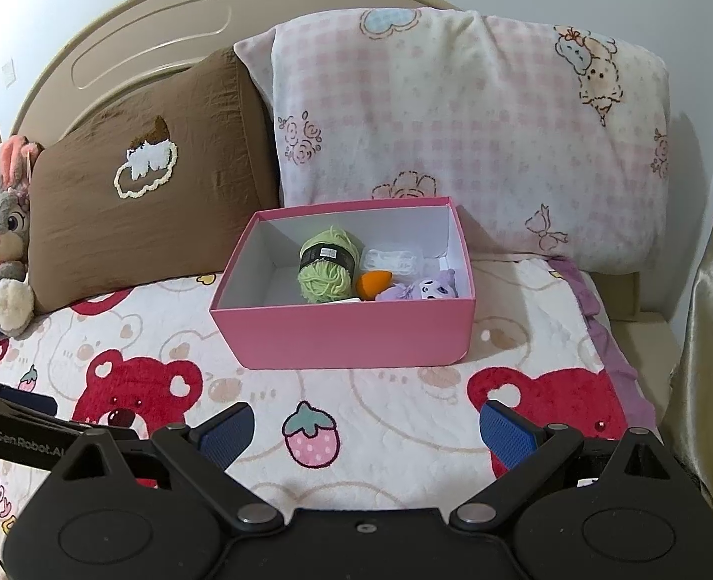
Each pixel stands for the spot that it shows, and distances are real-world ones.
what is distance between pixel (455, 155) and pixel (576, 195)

approximately 16.4 cm

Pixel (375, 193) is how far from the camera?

approximately 46.0 cm

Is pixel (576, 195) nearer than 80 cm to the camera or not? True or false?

true

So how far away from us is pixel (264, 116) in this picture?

approximately 46.1 cm

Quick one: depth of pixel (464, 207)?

approximately 45.1 cm

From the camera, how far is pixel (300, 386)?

approximately 37.9 cm

